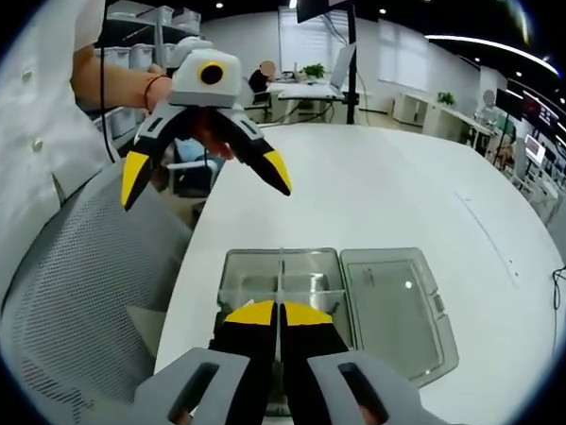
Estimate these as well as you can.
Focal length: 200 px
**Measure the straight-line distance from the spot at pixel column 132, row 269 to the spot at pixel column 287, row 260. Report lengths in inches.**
Best guess: 7.4 inches.

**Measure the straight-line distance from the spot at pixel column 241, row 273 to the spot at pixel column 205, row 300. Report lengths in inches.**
Best guess: 2.2 inches.

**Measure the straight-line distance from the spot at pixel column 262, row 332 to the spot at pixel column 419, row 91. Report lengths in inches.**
Best guess: 226.3 inches.

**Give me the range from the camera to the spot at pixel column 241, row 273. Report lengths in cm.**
Close to 21.7 centimetres.

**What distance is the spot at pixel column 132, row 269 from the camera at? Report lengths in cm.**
Its depth is about 18.4 centimetres.

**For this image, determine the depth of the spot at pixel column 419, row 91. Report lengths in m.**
3.464 metres from the camera.

